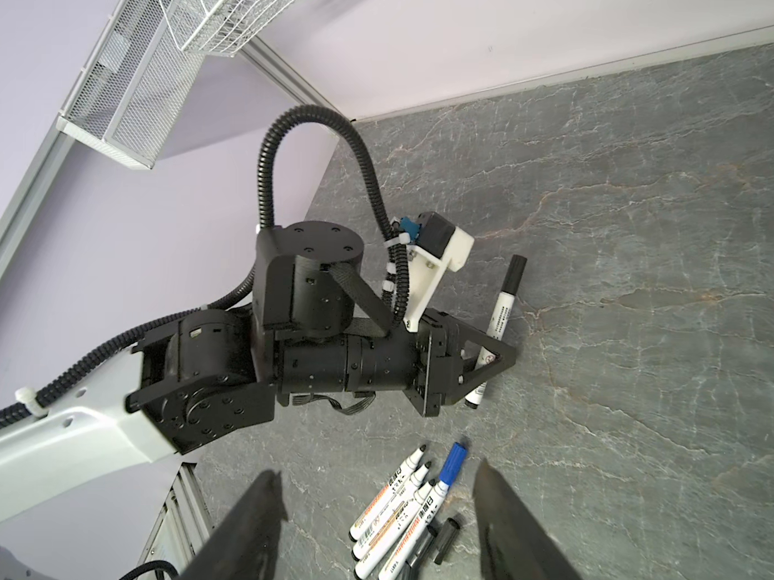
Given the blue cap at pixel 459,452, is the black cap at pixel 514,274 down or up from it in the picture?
up
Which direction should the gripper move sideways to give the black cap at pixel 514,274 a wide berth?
left
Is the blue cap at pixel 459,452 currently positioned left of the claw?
no
